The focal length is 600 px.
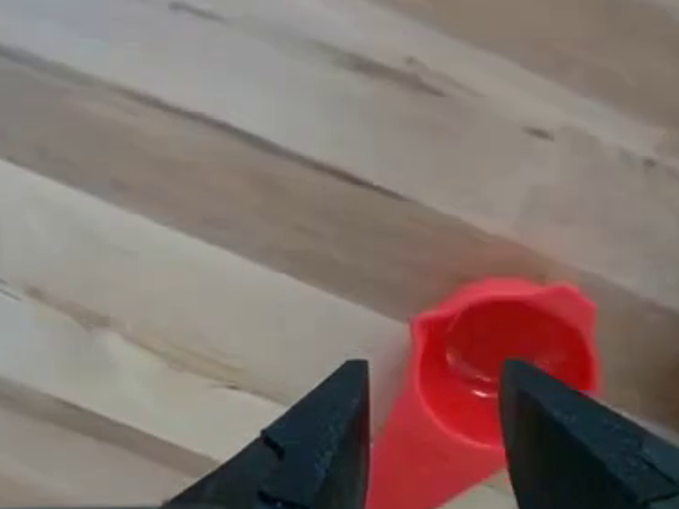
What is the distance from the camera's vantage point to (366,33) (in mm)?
202

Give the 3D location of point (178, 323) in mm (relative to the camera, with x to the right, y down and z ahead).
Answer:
(-63, 27, 238)

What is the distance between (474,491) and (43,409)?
0.185m

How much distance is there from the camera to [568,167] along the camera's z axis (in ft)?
0.664

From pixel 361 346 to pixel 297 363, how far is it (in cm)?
2.7

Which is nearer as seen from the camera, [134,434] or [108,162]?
[108,162]

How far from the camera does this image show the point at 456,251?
216 mm

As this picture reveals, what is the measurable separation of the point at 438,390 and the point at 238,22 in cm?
14.2

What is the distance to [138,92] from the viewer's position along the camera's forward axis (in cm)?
21.8

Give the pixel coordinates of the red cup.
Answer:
(493,363)

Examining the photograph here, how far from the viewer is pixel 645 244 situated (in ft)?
0.672

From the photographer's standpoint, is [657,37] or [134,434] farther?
[134,434]

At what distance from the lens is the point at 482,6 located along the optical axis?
0.194m

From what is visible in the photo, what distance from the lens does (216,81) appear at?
0.699 ft

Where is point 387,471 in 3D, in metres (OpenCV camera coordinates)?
(0.018, 0.081, 0.217)

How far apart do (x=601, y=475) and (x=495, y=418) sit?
145mm

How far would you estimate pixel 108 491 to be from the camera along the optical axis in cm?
26.4

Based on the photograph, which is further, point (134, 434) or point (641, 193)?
point (134, 434)
